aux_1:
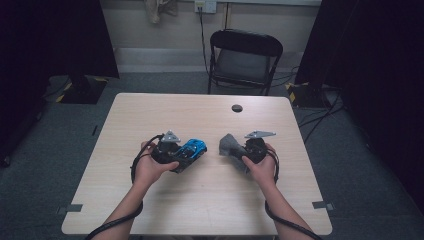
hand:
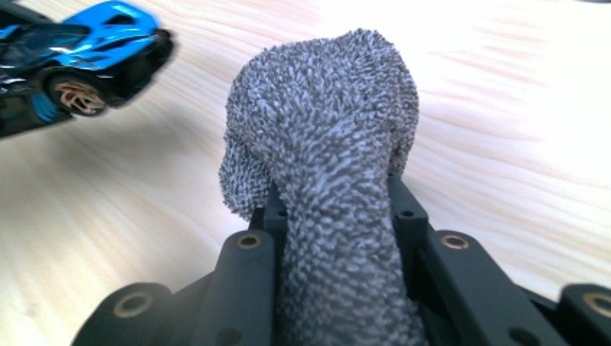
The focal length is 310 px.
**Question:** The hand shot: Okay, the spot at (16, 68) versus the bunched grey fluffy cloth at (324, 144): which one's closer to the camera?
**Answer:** bunched grey fluffy cloth at (324, 144)

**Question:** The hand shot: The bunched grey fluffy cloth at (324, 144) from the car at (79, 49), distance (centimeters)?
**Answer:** 12.5

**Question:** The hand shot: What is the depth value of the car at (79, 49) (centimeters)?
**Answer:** 13.3

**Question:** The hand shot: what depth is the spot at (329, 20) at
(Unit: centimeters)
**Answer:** 24.3

